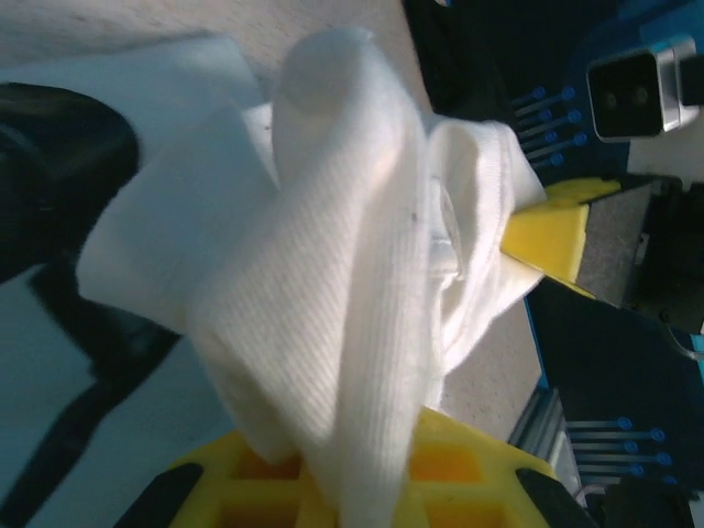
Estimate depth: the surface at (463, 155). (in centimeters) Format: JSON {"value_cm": 16.4}
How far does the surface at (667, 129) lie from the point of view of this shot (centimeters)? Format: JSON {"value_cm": 19.9}
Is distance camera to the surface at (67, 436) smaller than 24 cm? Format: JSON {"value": true}
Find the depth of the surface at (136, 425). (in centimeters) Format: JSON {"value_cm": 15.4}
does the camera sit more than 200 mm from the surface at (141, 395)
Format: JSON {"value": false}
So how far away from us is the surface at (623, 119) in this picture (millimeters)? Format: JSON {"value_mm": 216}
